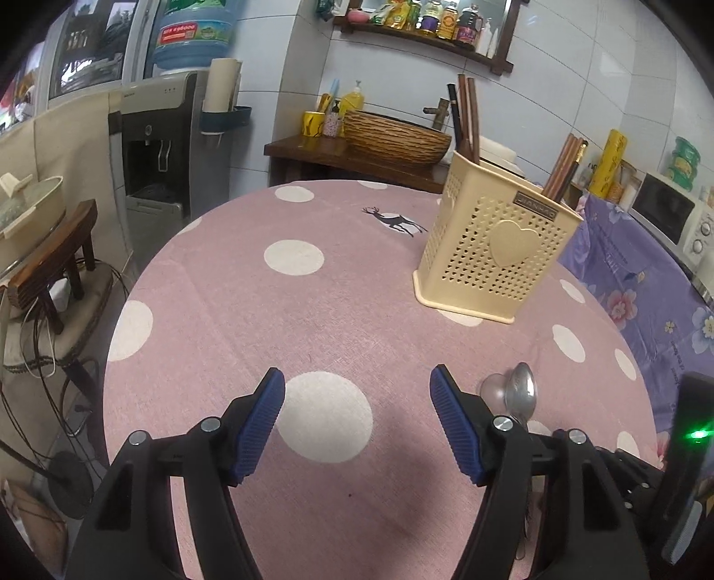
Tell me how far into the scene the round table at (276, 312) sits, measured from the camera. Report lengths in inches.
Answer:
9.3 in
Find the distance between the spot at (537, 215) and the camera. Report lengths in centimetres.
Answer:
20.2 cm
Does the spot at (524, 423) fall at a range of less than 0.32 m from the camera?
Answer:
Yes
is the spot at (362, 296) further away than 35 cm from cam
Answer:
No
